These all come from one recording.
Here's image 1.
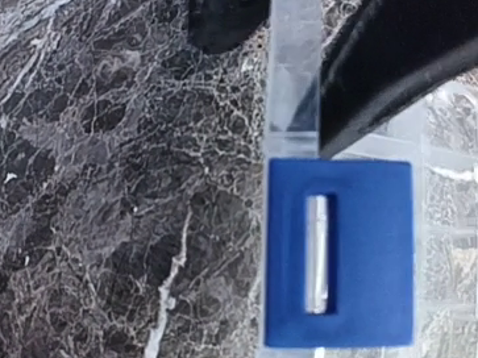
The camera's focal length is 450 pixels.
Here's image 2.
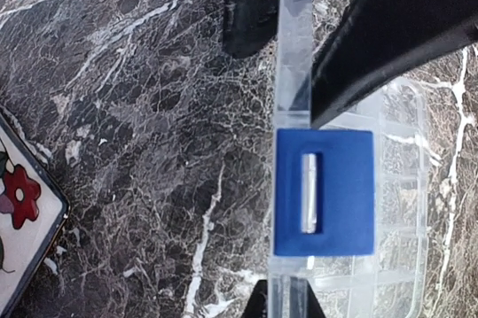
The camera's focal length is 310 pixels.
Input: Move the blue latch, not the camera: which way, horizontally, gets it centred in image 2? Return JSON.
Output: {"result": "left"}
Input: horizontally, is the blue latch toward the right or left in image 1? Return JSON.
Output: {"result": "right"}
